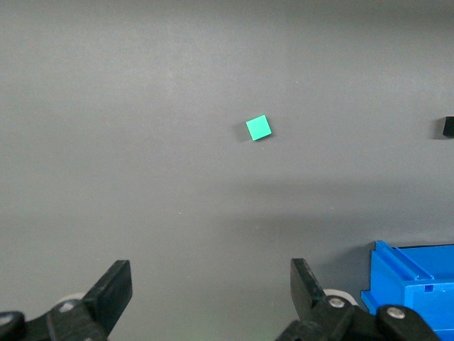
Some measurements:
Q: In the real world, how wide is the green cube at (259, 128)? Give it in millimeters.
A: 38 millimeters
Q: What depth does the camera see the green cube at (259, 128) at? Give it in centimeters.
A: 50.8 centimeters
